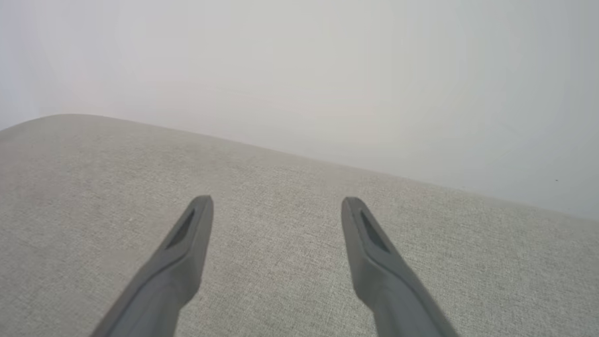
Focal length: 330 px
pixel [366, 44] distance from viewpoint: 420 millimetres.
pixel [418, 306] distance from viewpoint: 71 millimetres.
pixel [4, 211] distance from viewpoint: 280 millimetres.
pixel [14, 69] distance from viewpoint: 668 millimetres.
